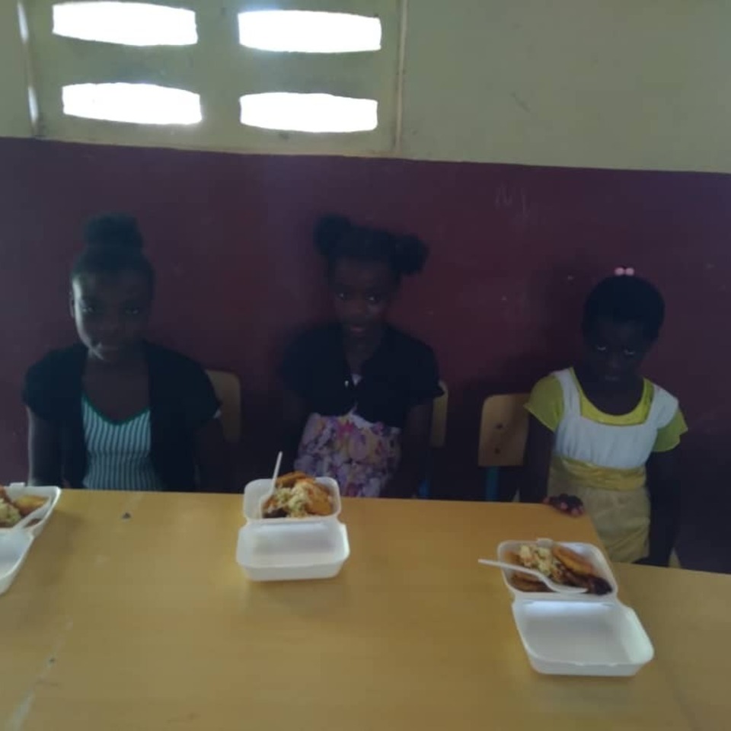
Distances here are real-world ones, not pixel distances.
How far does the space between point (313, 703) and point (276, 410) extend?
3.37ft

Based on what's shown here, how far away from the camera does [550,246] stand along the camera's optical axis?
5.38 ft

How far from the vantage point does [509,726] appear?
31.6 inches

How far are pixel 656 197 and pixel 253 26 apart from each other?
94cm

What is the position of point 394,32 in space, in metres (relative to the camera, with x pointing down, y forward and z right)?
(-0.68, 1.48, 0.06)

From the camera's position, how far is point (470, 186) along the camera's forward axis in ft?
5.20

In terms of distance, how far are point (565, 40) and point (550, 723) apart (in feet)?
4.20

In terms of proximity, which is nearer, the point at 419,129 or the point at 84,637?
the point at 84,637

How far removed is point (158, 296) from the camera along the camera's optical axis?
1.69 m

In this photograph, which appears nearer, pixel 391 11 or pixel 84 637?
pixel 84 637

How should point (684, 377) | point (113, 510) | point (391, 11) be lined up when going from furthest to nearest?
point (684, 377)
point (391, 11)
point (113, 510)

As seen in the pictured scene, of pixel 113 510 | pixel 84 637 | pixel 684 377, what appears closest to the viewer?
pixel 84 637

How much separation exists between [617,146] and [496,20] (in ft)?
1.23

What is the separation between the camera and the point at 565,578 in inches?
40.0

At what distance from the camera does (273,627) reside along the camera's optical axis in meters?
0.94

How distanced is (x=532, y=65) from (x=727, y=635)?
1125 millimetres

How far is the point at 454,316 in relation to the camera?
170 centimetres

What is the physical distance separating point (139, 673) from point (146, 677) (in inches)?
0.4

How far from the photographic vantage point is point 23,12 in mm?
1452

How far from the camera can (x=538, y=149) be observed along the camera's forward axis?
1.56m

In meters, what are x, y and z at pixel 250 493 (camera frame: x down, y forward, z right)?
(0.21, 1.18, -0.19)

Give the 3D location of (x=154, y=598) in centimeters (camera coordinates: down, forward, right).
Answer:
(31, 98, -28)
